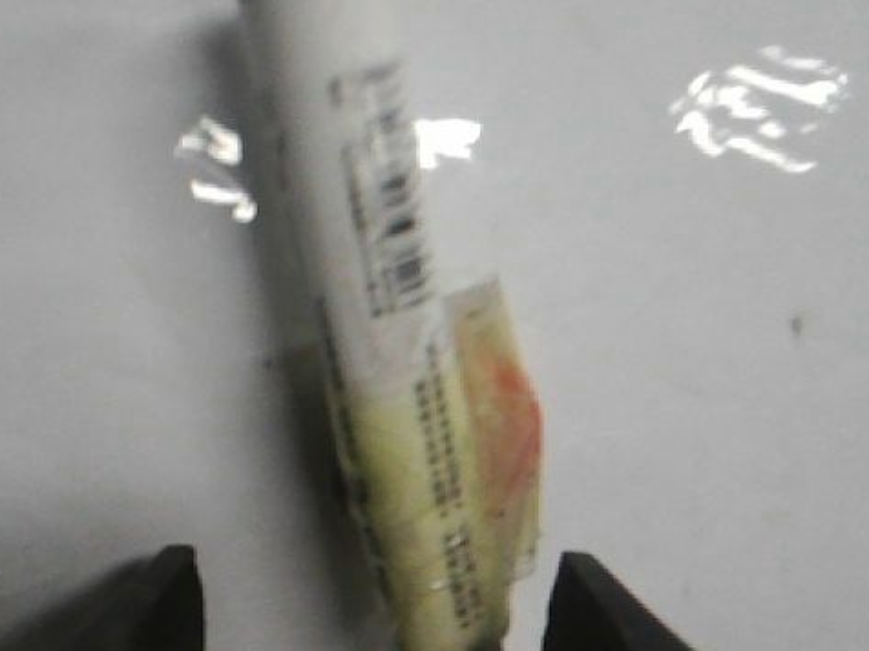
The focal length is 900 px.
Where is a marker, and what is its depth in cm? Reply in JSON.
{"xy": [318, 15], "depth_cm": 9.1}
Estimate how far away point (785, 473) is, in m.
0.15
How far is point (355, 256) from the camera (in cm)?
9.8
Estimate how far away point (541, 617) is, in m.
0.15
